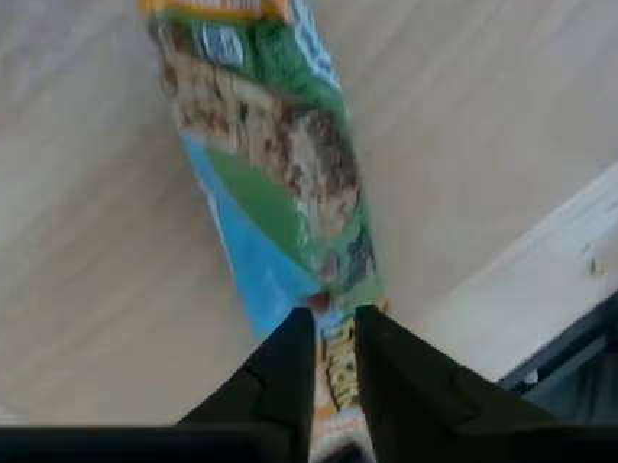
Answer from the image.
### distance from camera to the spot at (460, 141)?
12.9 centimetres

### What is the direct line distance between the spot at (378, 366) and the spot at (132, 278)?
7.0 centimetres

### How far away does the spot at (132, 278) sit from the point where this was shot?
12.1 centimetres

